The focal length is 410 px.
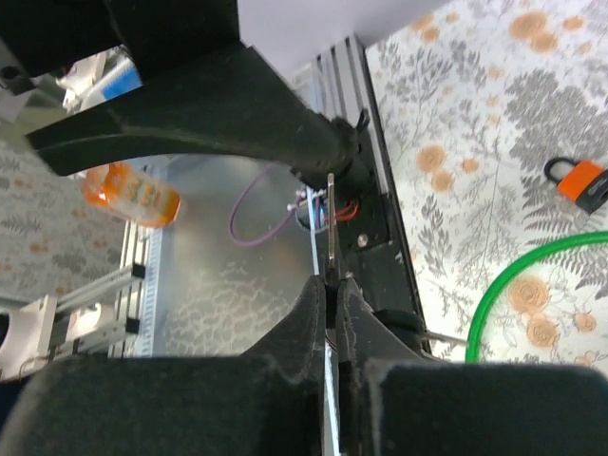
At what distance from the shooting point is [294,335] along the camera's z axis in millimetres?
88

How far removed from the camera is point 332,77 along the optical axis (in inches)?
27.75

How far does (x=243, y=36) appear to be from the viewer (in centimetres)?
71.2

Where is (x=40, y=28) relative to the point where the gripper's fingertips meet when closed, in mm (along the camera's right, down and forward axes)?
(-105, -91, 5)

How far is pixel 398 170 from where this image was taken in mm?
558

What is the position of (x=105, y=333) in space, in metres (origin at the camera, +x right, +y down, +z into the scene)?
(-0.358, 0.193, 0.771)

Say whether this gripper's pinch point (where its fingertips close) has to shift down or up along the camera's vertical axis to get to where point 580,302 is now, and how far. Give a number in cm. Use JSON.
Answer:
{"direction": "down", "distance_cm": 5.3}

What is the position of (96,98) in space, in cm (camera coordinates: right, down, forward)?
(-48.5, -30.5, 100.3)

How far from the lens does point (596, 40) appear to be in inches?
18.17

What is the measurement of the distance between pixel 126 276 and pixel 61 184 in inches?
66.16

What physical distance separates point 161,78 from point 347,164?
1.158 ft

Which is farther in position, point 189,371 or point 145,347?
point 145,347

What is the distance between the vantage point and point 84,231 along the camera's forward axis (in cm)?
218.4

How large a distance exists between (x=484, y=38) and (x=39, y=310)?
971mm

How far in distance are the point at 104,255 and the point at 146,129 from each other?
2286 mm

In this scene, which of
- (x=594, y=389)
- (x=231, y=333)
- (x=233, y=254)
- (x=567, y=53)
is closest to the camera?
(x=594, y=389)

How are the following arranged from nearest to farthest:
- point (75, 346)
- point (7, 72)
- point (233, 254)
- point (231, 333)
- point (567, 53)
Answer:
point (7, 72)
point (567, 53)
point (231, 333)
point (233, 254)
point (75, 346)

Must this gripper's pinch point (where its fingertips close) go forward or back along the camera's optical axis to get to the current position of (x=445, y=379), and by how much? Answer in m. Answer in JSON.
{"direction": "back", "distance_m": 0.117}

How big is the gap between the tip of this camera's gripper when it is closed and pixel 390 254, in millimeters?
380

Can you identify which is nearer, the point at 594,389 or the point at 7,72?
the point at 594,389

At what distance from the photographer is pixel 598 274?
0.377m

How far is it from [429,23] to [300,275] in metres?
0.435

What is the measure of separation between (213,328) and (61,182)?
1.924 m

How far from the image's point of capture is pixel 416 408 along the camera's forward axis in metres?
0.030

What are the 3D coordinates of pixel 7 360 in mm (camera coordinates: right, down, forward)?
(-579, 260, 841)

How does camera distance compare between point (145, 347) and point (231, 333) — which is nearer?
point (231, 333)

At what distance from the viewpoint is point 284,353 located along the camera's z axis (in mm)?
78
